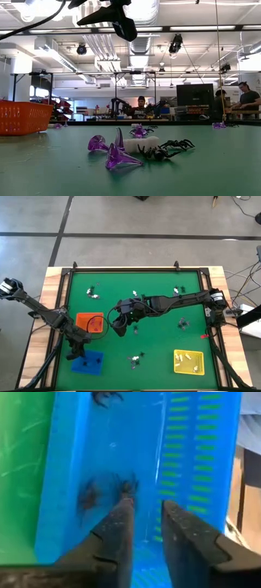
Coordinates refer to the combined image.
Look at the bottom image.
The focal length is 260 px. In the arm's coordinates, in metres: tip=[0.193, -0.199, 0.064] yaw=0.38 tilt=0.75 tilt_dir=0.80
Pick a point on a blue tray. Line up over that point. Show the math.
Blue tray: at (187, 414)
Where the gripper would land: (74, 491)
Error right in the image ≈ 0.074 m
Error up in the image ≈ 0.049 m
Image right, in the arm's axes = (cos(yaw), sin(yaw)) = (cos(0.38), sin(0.38)) = (0.929, 0.371)
Image up, in the arm's axes = (-sin(yaw), cos(yaw)) = (-0.371, 0.929)
Move = error right × image right + error up × image up = 0.074 × (0.929, 0.371) + 0.049 × (-0.371, 0.929) = (0.051, 0.073) m
New position = tip + move = (0.193, -0.199) + (0.051, 0.073) = (0.244, -0.126) m
Distance to move = √(0.051² + 0.073²) = 0.089 m
Lined up to begin with (within 0.02 m)? 0.089 ≥ 0.02, so no
